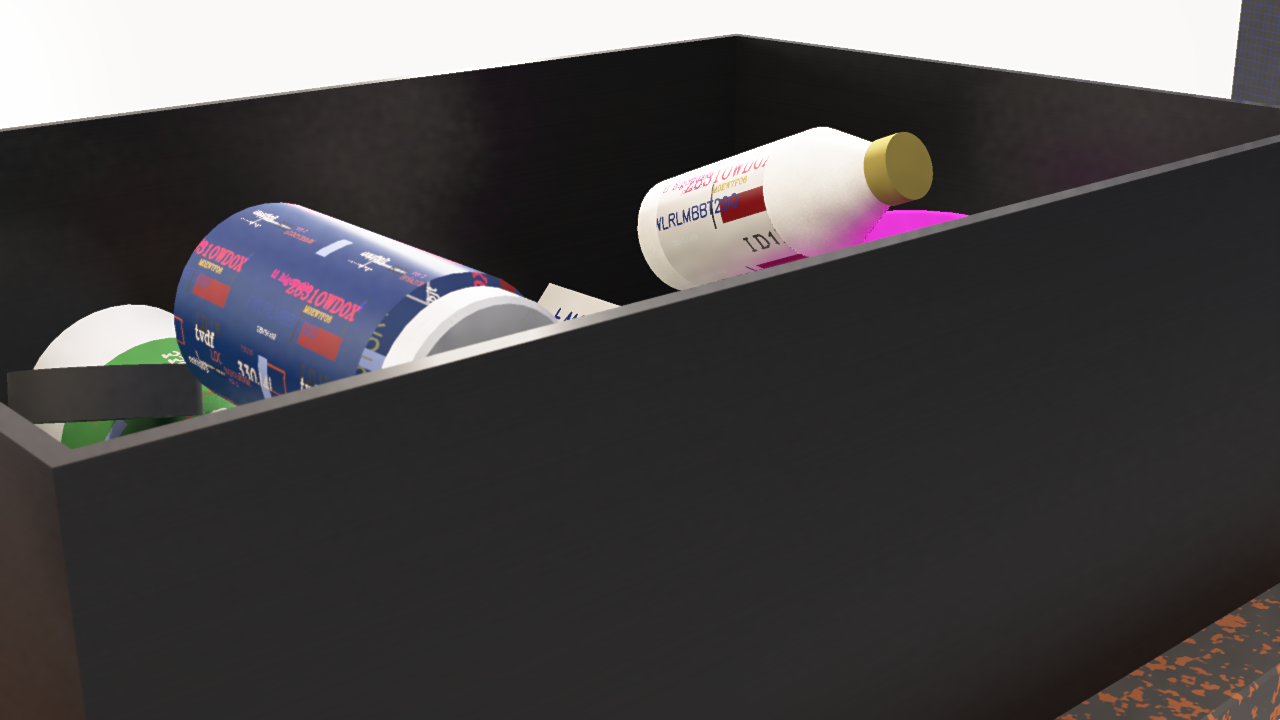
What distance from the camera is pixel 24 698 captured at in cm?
39.5

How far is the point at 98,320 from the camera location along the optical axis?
706 millimetres

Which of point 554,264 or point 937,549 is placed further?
point 554,264

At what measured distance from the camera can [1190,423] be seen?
67.6 cm

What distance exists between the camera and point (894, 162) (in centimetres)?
69.6

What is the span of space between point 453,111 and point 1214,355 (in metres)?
0.412

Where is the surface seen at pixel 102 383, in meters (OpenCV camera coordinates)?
(-0.192, 0.008, 0.577)

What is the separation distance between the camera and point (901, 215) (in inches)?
33.35

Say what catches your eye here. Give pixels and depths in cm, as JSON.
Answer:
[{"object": "bottle", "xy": [777, 204], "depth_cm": 72.6}]

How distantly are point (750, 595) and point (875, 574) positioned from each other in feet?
0.203

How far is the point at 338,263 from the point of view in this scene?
490 mm

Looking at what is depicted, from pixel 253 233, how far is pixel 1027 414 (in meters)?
0.282

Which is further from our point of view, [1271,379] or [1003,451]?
[1271,379]

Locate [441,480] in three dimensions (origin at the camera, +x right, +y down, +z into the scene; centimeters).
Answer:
(-5.1, 3.1, 41.6)

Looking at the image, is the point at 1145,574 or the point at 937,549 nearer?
the point at 937,549

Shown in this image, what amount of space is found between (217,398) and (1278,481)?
47.5cm

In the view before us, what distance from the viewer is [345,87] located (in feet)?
2.690

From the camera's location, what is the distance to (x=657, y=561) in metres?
0.477
